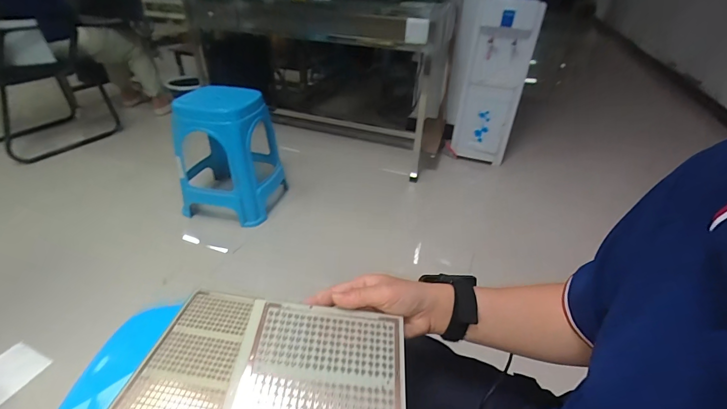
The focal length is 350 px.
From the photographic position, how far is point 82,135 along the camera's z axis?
1.971m

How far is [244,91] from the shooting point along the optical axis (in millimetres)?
1233

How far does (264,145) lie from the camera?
1.428 metres

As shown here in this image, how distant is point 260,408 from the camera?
0.289 meters

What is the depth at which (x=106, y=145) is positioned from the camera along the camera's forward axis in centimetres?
168.0

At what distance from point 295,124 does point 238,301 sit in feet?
5.380

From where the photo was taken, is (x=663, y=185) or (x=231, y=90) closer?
(x=663, y=185)

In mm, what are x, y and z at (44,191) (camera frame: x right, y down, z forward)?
(-1309, -52, 1423)

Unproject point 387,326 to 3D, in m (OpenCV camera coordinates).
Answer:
(0.025, 0.125, 0.354)

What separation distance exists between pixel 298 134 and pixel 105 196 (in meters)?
1.037

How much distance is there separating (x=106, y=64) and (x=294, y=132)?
1.139 m

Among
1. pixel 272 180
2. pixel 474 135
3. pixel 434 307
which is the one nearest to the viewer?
pixel 434 307

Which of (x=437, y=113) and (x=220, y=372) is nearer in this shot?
(x=220, y=372)

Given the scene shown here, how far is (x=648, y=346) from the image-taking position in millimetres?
226

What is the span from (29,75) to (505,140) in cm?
221.9

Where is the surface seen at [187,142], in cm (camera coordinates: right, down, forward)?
(-72.0, -25.3, 142.2)

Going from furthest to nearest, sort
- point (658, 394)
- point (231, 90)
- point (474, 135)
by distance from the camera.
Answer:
point (474, 135)
point (231, 90)
point (658, 394)

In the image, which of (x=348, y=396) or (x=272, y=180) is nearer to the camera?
(x=348, y=396)

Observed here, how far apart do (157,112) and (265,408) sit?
2.220 metres

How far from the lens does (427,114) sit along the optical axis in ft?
5.969

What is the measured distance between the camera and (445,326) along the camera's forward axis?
38.1 cm

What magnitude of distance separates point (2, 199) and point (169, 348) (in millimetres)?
1653

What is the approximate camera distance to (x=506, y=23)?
1.434 metres
